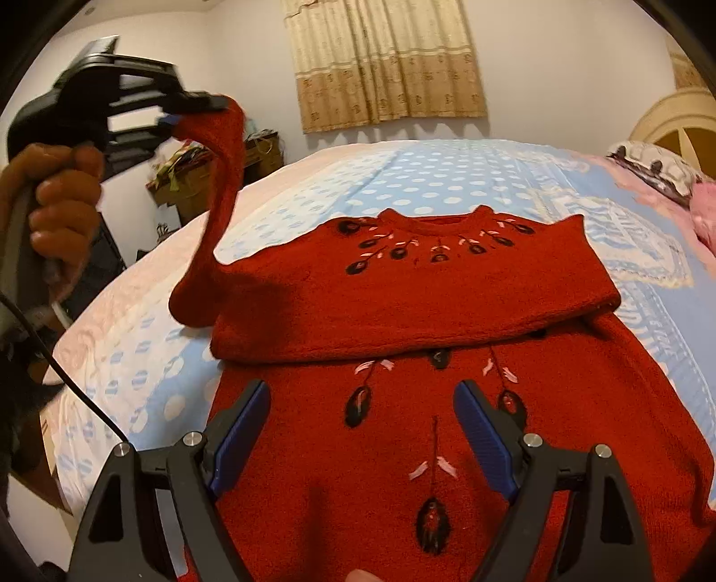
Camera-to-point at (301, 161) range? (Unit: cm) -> Roughly 110.9 cm
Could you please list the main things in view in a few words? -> Sweater, bed, bedspread, curtain, pillows, grippers, hand
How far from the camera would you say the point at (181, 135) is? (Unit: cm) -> Roughly 15.5 cm
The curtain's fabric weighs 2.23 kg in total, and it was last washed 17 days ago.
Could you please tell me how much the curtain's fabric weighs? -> 2.23 kg
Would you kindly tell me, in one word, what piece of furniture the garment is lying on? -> Bed
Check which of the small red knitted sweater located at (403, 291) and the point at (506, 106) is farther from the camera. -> The point at (506, 106)
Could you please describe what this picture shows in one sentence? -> A red sweater with dark leaf-like decorations is spread on a bed with a light blue and pink cover, while a hand-held gripper on the left holds up part of the garment.
